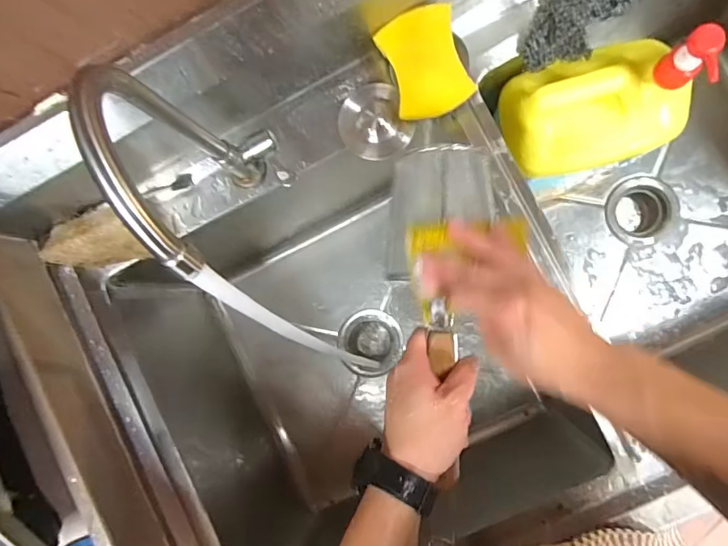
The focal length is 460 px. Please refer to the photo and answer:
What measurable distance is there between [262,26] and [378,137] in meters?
0.164

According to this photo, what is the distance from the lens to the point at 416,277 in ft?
1.322

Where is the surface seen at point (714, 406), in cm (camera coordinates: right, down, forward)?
(24.3, 9.2, 31.2)

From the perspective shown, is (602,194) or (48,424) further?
(602,194)

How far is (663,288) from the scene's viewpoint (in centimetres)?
72.9

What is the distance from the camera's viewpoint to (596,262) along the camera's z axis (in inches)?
29.56

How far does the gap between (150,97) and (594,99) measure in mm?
437

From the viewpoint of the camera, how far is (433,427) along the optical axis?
35.2 cm

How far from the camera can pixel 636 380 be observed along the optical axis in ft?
1.046

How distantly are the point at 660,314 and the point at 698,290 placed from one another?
69 millimetres

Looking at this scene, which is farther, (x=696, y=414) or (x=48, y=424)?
(x=48, y=424)

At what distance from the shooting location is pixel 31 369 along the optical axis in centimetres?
49.2

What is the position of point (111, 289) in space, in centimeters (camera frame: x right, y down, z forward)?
(-31.4, 2.1, 58.0)

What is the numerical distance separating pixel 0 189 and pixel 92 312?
165 mm

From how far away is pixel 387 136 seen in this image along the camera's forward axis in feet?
1.756

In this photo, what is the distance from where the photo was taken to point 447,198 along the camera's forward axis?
43.0 cm

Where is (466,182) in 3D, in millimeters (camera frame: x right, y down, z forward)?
(97, -85, 438)

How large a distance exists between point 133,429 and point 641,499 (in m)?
0.571

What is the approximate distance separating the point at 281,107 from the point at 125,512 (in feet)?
1.644

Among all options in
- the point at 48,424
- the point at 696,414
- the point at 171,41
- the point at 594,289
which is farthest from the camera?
the point at 594,289

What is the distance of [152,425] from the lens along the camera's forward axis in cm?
55.4

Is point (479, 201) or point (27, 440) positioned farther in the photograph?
point (27, 440)

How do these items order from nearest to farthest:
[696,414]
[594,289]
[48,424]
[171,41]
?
[696,414], [171,41], [48,424], [594,289]
